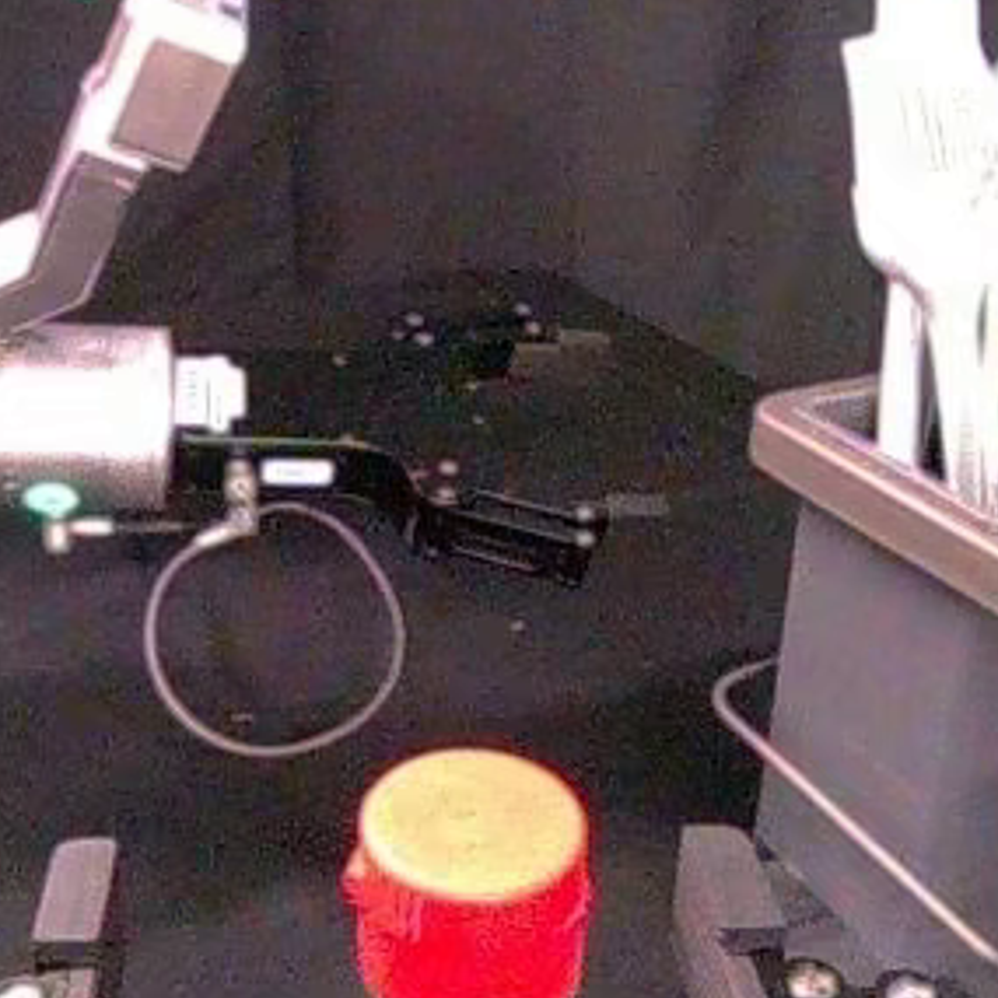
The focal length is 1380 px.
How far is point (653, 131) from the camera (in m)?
0.88
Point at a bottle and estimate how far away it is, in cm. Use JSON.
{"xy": [467, 873], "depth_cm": 16.6}
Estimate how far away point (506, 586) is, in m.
0.55
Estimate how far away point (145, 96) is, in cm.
32.6
